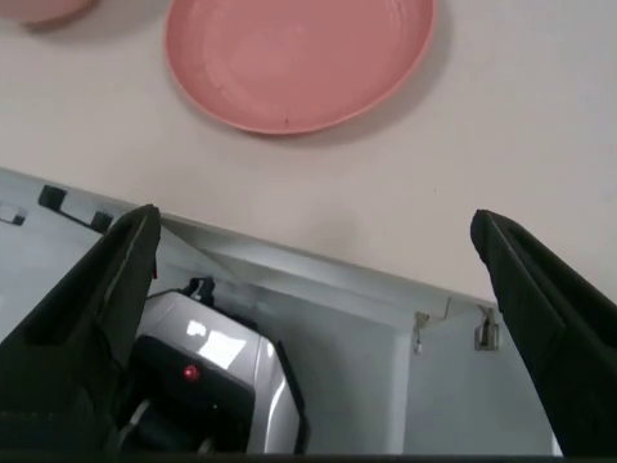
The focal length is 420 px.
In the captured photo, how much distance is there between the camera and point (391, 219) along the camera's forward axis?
0.846ft

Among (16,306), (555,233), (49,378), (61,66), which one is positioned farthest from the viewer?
(16,306)

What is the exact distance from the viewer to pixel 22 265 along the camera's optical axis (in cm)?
115.7

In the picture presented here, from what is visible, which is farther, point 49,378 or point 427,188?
point 427,188

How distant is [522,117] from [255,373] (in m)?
0.718

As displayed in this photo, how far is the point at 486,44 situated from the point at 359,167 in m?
0.125

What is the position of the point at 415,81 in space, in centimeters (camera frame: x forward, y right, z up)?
(28.6, 7.2, 10.0)

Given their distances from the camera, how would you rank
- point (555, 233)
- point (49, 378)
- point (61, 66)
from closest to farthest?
point (49, 378), point (555, 233), point (61, 66)

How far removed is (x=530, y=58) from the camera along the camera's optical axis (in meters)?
0.284

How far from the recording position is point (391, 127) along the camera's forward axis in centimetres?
27.6

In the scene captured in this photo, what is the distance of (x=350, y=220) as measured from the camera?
0.852 ft

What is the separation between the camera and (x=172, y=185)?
27.8cm

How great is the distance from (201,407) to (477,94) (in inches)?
31.88

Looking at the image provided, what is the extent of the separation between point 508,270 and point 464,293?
14.3 centimetres

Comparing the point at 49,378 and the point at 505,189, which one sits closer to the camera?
the point at 49,378

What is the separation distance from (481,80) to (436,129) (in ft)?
0.154

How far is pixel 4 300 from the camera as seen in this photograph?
3.745 feet

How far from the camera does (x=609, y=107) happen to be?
10.56 inches

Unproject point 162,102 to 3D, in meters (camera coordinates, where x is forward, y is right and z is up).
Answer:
(0.299, -0.105, 0.093)

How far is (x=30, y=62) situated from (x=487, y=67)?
34.3cm

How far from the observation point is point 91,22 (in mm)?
330

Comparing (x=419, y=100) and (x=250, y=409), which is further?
(x=250, y=409)

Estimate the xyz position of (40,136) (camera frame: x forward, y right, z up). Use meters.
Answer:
(0.300, -0.196, 0.069)
